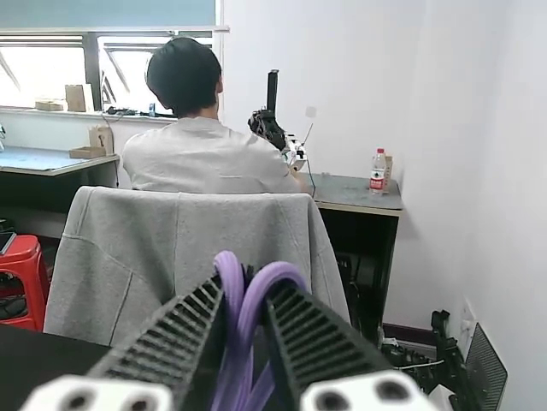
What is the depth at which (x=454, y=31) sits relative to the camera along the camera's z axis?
5.530 feet

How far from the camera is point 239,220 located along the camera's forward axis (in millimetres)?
750

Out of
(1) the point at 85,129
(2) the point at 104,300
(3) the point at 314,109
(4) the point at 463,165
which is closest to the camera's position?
(2) the point at 104,300

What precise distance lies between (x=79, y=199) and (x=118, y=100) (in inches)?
90.41

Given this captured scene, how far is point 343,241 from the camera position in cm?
197.5

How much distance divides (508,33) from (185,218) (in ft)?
4.561

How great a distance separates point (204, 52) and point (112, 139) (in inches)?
78.06

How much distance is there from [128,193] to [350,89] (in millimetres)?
1618

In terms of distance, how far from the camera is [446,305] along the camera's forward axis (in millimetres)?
1776

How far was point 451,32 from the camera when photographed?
5.550ft

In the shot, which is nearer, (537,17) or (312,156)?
(537,17)

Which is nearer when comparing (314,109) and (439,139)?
(439,139)

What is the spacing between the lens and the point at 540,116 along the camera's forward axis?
113.7 centimetres

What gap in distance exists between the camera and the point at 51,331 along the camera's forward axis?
0.754 meters

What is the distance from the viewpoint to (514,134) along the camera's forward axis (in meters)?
1.300

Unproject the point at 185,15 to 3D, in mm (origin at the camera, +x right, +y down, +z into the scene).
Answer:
(-517, -1156, 2417)

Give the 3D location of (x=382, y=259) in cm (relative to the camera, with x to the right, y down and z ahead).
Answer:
(57.3, 29.6, 194.0)

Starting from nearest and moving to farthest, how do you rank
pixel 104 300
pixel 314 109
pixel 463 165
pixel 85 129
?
pixel 104 300 → pixel 463 165 → pixel 314 109 → pixel 85 129

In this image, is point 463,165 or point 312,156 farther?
point 312,156

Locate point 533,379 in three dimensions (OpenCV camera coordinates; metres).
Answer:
(0.661, 0.445, 0.953)

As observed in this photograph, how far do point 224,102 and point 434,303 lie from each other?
158.0cm

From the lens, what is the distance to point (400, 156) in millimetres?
2081

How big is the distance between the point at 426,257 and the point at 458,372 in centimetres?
54.4
